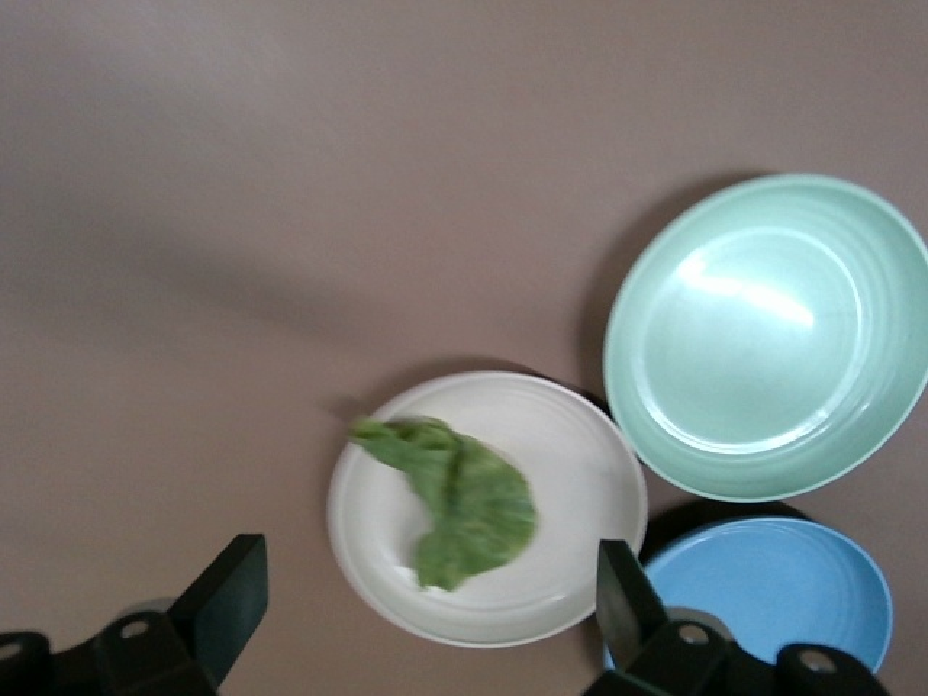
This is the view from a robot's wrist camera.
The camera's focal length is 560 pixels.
### Determine whether the dark green lettuce is within 29 centimetres of the end-effector fingertips.
Yep

